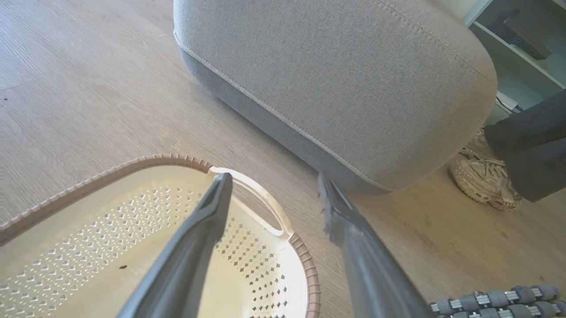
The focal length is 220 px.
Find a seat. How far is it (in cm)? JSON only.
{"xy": [354, 79], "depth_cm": 31.5}
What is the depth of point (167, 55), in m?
0.577
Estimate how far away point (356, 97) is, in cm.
32.4
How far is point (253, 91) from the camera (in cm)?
40.4
